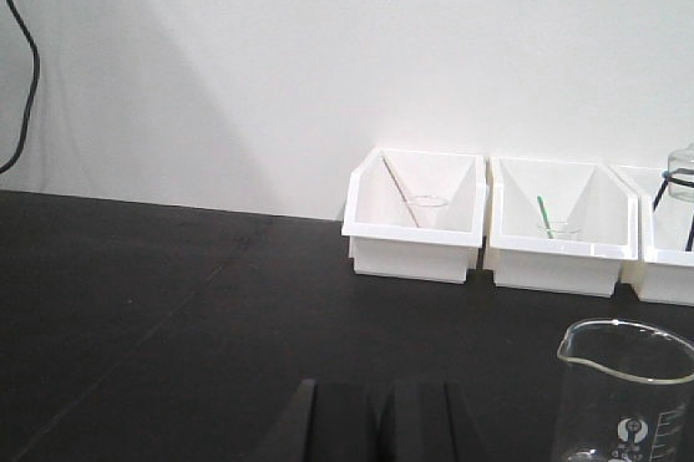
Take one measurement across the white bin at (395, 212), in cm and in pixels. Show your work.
True size ≈ 15.0 cm
Edge pixels: (346, 209), (482, 220)
Size in pixels = √((482 - 346)² + (220 - 209)²) = 136 px
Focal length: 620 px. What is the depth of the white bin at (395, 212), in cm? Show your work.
Depth = focal length · true size / size in pixels = 620 · 15.0 / 136 = 68.4 cm
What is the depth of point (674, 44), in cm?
78.6
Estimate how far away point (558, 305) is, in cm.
65.3
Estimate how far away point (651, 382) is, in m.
0.33
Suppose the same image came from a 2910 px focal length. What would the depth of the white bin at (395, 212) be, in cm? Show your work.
Depth = focal length · true size / size in pixels = 2910 · 15.0 / 136 = 321.0 cm
